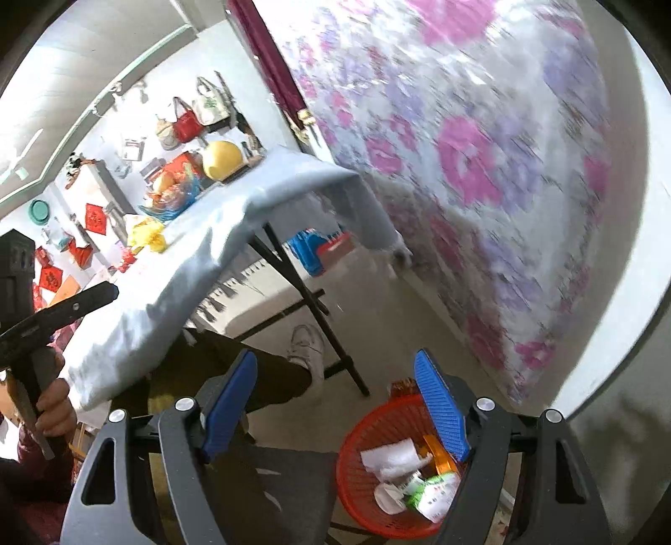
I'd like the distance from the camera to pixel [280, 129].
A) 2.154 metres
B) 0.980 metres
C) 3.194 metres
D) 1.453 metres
A

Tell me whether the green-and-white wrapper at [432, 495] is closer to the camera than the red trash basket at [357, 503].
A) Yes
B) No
A

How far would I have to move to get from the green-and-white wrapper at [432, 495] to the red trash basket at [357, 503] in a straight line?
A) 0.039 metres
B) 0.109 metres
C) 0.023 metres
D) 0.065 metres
B

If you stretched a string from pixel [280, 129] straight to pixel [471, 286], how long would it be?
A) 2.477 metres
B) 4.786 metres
A

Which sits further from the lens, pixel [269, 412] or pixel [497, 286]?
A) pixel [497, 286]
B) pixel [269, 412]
B

